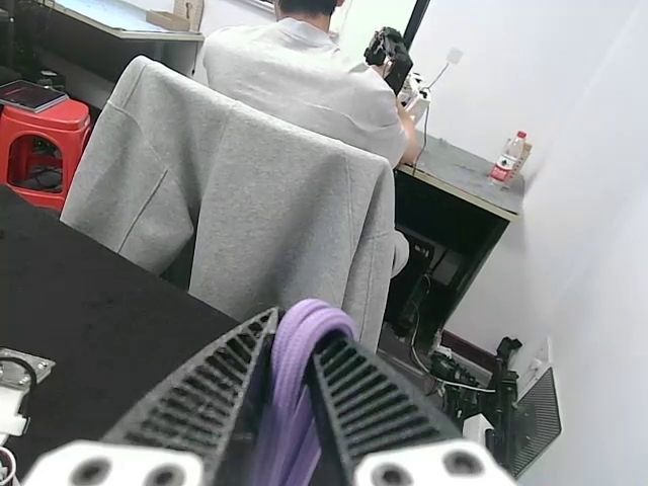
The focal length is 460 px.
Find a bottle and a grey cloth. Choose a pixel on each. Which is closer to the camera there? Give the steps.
Bottle: at (513, 149), depth ~ 183.5 cm
Grey cloth: at (285, 208), depth ~ 77.0 cm
Comparison: 77.0 < 183.5
Closer to the camera: grey cloth
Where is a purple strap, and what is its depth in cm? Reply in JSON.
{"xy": [289, 407], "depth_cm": 11.7}
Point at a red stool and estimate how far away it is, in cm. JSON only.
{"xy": [64, 124], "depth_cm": 160.1}
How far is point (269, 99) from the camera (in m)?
0.872
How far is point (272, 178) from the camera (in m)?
0.750
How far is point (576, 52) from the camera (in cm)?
177.0
